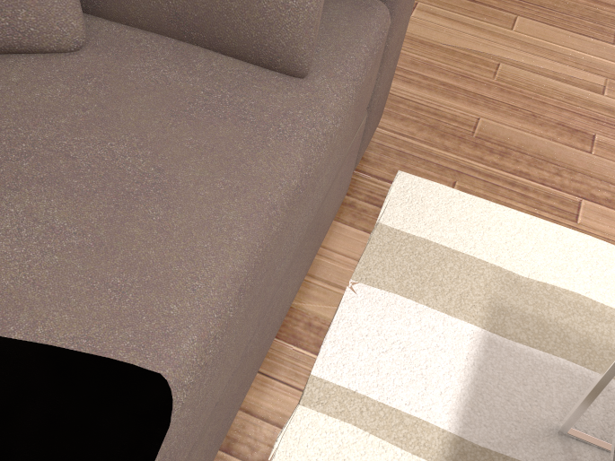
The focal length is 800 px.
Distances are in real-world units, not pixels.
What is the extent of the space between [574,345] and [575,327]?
0.05m

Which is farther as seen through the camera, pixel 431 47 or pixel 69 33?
pixel 431 47

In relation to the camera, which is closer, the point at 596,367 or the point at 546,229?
the point at 596,367

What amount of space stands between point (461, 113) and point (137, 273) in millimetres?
1344

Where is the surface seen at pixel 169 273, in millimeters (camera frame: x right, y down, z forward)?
(-164, 52, 939)

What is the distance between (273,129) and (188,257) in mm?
262

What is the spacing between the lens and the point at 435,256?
5.72ft

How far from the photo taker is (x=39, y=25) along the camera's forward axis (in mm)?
1087

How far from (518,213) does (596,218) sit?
0.19 m

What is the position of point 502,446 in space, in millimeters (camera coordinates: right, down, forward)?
(350, 389, 1474)

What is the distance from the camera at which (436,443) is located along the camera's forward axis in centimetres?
146

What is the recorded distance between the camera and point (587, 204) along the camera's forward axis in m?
1.92

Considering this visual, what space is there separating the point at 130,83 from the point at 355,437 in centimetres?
75

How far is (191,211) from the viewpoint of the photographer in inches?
39.5

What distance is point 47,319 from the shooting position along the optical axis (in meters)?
0.87

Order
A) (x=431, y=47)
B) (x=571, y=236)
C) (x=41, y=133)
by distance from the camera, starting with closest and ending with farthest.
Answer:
(x=41, y=133) < (x=571, y=236) < (x=431, y=47)

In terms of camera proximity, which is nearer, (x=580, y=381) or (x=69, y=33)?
(x=69, y=33)

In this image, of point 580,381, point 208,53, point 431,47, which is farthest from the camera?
point 431,47

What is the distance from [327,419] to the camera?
57.4 inches

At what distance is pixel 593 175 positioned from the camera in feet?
6.54

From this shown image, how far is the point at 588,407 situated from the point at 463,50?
1169mm

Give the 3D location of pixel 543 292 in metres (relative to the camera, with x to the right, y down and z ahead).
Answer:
(0.50, 0.13, 1.72)

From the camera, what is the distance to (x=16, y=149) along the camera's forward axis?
1.01 metres
